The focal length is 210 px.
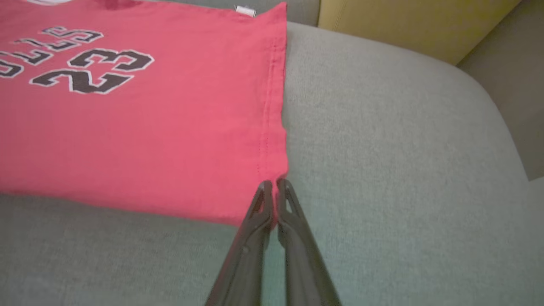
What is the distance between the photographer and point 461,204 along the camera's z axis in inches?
8.18

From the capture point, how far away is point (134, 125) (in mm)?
177

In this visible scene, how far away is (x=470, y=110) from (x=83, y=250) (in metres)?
0.458

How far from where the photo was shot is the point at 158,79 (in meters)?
0.207

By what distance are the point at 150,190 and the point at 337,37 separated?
0.330 meters

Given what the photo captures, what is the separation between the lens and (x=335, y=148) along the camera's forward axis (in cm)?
21.1

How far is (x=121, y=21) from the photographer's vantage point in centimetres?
25.6

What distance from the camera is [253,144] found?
0.577ft

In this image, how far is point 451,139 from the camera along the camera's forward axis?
0.244 meters

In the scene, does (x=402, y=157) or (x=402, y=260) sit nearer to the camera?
(x=402, y=260)

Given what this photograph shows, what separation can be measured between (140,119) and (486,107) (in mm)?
451

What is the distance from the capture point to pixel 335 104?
0.235 meters

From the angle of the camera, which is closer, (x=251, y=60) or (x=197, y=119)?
(x=197, y=119)

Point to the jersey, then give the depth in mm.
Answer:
(148, 128), 177 mm

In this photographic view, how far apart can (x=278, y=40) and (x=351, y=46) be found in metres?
0.120

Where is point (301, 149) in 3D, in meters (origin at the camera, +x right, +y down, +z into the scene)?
(0.028, -0.020, 0.204)

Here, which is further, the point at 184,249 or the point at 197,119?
the point at 197,119

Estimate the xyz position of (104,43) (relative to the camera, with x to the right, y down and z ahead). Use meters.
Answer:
(-0.190, -0.144, 0.228)
